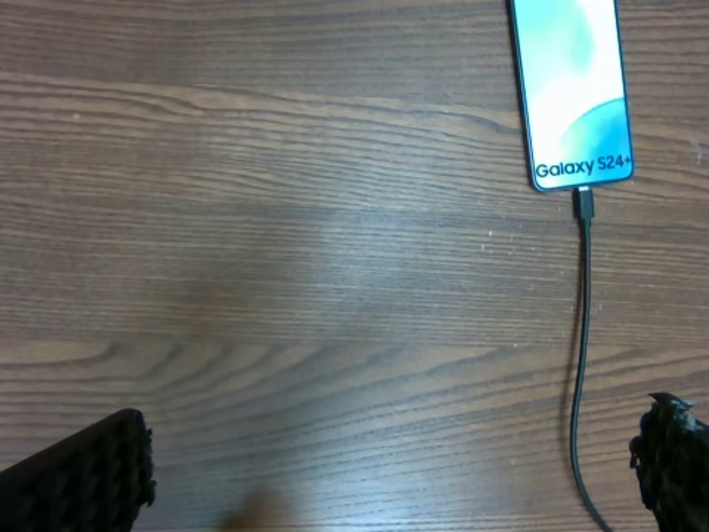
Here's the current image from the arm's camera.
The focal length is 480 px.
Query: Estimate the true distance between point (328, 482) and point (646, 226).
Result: 28.9 cm
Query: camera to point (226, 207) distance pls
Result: 31.3 cm
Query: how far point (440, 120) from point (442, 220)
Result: 6.8 cm
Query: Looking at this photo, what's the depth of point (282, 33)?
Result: 31.1 cm
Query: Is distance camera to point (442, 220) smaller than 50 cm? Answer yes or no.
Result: Yes
